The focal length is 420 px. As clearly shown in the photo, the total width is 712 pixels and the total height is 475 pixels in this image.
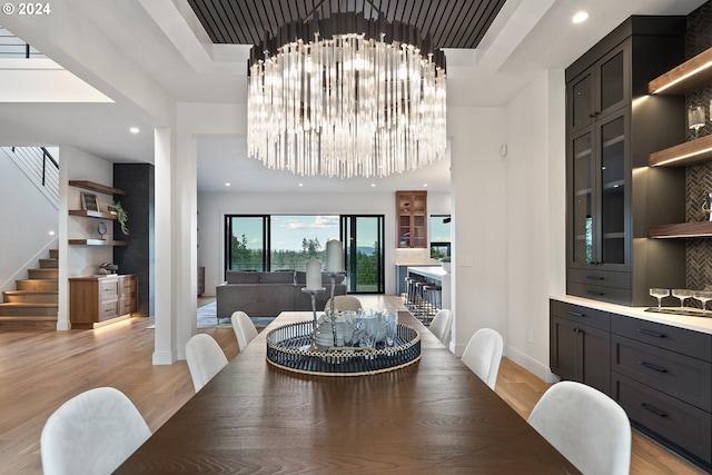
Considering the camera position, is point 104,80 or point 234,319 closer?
point 234,319

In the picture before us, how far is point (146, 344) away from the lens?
533cm

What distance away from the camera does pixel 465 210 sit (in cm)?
462

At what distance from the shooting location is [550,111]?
3713 mm

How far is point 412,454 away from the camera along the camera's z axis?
0.99 m

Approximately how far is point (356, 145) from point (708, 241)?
2.37 m

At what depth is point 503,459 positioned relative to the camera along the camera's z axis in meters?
0.96

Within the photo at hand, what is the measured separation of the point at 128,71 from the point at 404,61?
8.61ft

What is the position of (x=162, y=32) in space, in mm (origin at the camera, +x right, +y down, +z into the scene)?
(-1385, -1469, 3041)

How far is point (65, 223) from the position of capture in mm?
6461

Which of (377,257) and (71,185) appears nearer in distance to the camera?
(71,185)

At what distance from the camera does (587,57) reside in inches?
132

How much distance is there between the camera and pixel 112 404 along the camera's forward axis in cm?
122

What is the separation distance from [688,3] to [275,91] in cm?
273

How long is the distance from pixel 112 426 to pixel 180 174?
12.3 feet

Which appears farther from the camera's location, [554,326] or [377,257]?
[377,257]

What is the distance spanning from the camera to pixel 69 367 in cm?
430

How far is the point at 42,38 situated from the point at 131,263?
18.9 feet

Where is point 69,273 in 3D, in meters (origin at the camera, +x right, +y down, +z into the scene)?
(-4.37, 0.54, 6.46)

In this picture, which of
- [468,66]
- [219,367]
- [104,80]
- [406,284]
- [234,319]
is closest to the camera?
[219,367]

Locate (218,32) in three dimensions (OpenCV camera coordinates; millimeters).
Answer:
(-1169, -1741, 3604)

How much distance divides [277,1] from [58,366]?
4.12 meters

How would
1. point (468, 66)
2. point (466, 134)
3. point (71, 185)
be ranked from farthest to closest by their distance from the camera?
point (71, 185) → point (466, 134) → point (468, 66)
